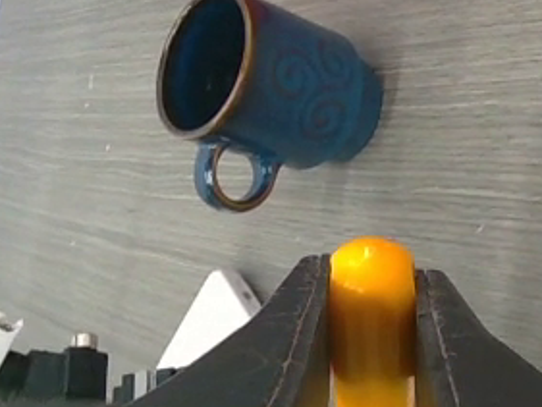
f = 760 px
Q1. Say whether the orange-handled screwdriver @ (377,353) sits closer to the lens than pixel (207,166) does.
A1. Yes.

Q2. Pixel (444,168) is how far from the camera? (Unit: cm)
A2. 30.0cm.

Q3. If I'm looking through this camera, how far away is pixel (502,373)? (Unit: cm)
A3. 8.7cm.

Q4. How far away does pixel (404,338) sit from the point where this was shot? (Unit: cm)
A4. 13.0cm.

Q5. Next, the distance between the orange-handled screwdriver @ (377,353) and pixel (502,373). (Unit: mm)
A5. 46mm.

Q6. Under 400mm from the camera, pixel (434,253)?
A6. Yes.

